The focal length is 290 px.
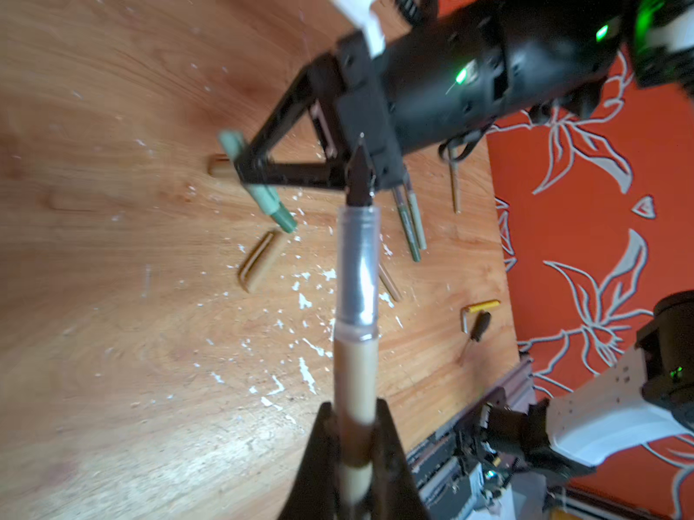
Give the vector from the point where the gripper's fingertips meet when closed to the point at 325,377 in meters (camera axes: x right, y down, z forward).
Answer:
(-0.021, 0.061, 0.200)

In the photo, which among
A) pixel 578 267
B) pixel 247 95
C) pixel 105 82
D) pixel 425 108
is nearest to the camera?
pixel 425 108

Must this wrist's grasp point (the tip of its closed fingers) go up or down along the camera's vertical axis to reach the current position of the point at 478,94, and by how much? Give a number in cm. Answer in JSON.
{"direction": "up", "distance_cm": 12.3}

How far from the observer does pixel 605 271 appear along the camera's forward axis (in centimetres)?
63.7

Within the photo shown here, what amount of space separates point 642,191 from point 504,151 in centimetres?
29.5

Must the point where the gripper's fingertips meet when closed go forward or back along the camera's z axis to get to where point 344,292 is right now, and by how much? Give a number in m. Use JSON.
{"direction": "back", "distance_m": 0.024}

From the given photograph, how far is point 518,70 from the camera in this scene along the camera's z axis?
0.13m

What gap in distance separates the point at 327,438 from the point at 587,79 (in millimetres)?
184

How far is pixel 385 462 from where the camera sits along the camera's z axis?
7.1cm

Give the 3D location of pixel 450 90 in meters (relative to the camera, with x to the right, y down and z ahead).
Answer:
(0.050, -0.077, 0.139)

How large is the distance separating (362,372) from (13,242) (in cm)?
20.9

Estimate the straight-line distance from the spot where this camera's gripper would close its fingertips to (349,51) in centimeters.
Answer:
13.3

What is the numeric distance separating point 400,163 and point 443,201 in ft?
1.34

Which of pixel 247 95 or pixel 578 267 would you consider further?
pixel 578 267

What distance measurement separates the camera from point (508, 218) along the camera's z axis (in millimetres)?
773

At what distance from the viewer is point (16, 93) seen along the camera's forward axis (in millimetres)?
167

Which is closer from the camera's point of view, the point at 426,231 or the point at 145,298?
the point at 145,298

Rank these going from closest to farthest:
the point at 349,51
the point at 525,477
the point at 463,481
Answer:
the point at 349,51
the point at 463,481
the point at 525,477

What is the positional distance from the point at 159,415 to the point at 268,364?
0.270 feet

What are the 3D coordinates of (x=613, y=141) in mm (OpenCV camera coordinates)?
(572, -239, 619)

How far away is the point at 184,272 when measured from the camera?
0.22 meters

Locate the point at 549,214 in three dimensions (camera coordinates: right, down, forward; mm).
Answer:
(492, -104, 705)

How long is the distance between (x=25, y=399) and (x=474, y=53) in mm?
282

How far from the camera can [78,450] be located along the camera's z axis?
6.71 inches

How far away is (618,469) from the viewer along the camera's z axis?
636 mm

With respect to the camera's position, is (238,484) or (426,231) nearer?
(238,484)

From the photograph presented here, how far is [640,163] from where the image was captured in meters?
0.59
